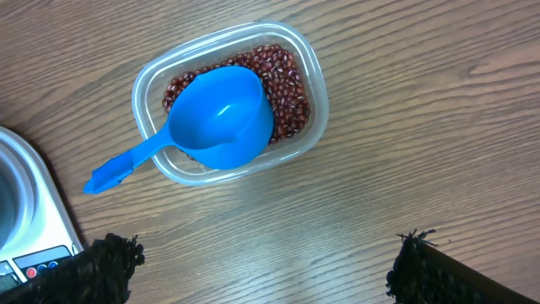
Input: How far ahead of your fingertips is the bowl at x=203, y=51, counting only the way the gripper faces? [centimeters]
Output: Approx. 17 cm.
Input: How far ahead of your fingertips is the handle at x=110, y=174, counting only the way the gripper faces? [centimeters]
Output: Approx. 12 cm.
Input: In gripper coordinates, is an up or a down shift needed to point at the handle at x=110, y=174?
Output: Shift down.
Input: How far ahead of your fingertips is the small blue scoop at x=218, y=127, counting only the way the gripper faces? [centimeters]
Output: Approx. 18 cm.
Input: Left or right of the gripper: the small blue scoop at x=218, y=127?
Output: Pretty sure it's left.
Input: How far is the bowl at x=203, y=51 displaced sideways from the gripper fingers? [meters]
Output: Something like 0.06 m to the left.
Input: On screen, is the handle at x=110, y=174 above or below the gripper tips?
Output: The handle at x=110, y=174 appears above the gripper tips in the picture.
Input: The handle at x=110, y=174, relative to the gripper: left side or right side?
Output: Should be left.
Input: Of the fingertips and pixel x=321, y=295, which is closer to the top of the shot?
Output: The fingertips are nearer the top of the shot than pixel x=321, y=295.
